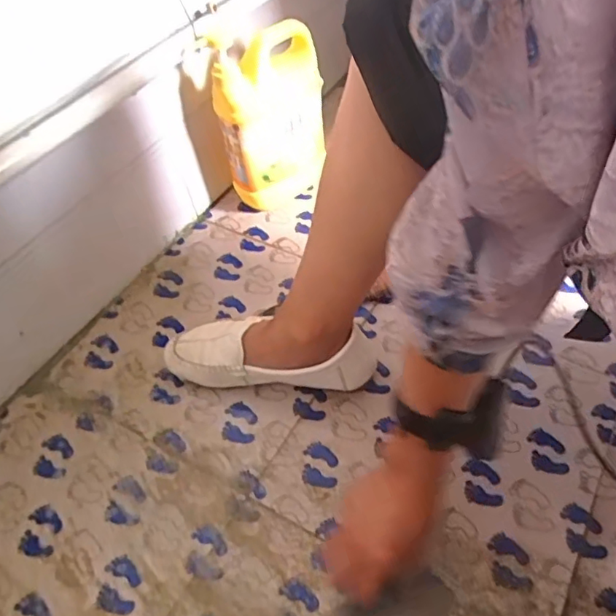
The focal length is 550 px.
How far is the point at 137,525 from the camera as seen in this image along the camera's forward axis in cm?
54.1

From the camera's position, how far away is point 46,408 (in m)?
0.636

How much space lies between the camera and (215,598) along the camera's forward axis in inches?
19.41

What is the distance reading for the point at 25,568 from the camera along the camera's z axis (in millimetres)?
530

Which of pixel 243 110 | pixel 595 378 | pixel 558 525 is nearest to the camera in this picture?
pixel 558 525

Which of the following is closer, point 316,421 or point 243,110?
point 316,421

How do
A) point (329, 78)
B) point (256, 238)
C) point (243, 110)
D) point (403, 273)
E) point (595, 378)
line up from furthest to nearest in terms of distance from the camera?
point (329, 78) > point (256, 238) > point (243, 110) > point (595, 378) > point (403, 273)

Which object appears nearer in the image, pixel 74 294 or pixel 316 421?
pixel 316 421

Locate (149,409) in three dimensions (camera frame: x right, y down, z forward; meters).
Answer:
(-0.170, 0.110, 0.620)

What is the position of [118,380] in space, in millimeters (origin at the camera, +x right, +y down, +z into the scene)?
(-212, 82, 651)

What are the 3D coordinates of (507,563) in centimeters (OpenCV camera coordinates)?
(18.1, 23.2, 48.1)

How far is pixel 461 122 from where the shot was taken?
262mm

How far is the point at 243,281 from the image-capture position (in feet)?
2.384

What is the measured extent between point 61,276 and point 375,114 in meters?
0.411

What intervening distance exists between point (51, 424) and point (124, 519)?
146mm

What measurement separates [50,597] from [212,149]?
0.550m

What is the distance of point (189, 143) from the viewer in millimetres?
730

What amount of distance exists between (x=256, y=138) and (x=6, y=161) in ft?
0.946

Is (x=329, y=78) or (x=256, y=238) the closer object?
(x=256, y=238)

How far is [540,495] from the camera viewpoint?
51.4 cm

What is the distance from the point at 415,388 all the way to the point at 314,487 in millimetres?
195

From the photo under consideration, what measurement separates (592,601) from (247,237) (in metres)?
0.580

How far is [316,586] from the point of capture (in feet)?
1.604
